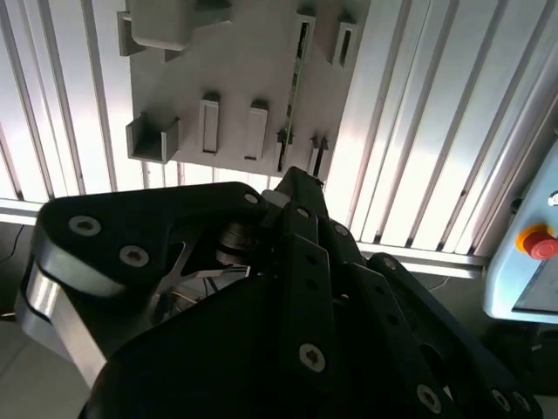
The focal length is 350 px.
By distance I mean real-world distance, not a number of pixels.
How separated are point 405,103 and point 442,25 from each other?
7.1 cm

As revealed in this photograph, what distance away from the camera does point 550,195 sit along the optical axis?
33.5 cm

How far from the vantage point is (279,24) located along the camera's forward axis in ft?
0.981

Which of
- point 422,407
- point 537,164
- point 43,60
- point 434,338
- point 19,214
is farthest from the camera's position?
point 19,214

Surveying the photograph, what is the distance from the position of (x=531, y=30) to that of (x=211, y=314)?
0.368m

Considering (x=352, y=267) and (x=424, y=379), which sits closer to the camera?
(x=424, y=379)

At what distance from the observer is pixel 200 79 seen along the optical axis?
326 millimetres

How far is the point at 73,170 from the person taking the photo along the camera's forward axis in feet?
1.286

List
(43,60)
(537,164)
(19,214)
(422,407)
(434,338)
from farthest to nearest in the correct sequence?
(19,214)
(537,164)
(43,60)
(434,338)
(422,407)

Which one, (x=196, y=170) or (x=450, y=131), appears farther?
(x=196, y=170)

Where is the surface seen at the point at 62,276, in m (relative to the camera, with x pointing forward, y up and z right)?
(0.072, -0.015, -0.045)

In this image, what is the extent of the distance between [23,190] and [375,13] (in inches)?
17.00

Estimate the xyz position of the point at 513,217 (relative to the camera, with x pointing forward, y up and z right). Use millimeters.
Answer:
(372, -12, 256)

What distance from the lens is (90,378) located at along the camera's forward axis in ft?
0.228

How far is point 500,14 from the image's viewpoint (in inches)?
11.46

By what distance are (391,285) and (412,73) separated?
0.876ft

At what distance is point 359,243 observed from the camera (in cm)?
42.6

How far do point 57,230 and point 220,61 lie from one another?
0.925 feet

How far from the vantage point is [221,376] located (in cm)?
6.2

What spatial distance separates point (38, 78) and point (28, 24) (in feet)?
0.158

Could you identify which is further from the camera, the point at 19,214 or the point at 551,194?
the point at 19,214

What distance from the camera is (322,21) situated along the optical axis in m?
0.296

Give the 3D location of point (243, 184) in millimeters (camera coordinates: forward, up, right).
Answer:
(122, 8, -12)
